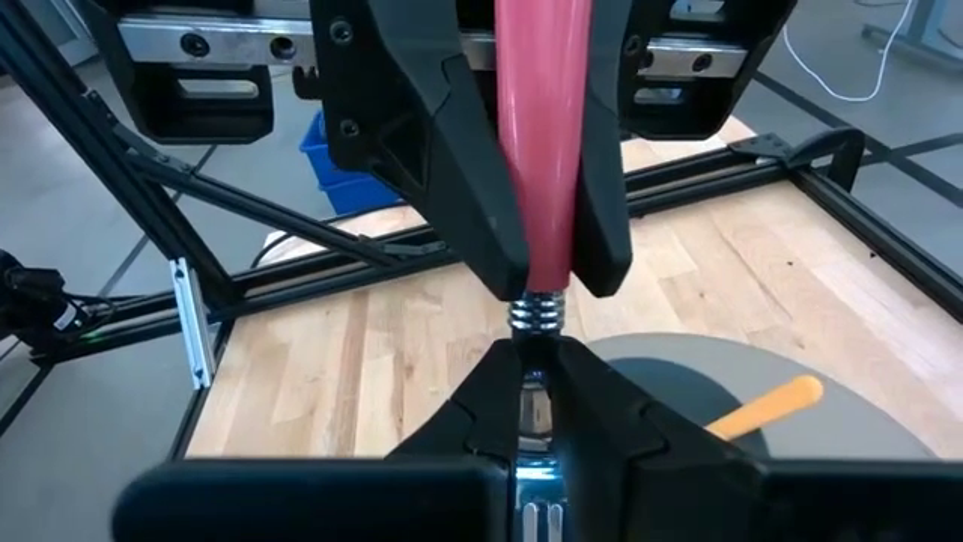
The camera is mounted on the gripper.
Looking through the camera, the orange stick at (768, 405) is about 31.9 centimetres away.
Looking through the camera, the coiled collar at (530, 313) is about 9.9 centimetres away.
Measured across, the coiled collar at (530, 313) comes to 1.1 centimetres.
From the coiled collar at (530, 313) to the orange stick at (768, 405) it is 29.4 centimetres.
